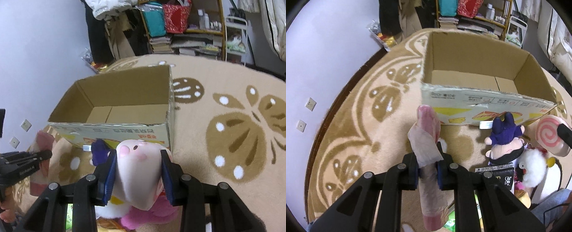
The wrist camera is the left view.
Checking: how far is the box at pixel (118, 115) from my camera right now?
32 cm
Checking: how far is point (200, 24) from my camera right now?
79 cm
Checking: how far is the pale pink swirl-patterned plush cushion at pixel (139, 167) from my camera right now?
9 cm
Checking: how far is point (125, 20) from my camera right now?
92 cm
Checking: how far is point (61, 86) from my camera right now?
103 cm
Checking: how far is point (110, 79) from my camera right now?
28 cm
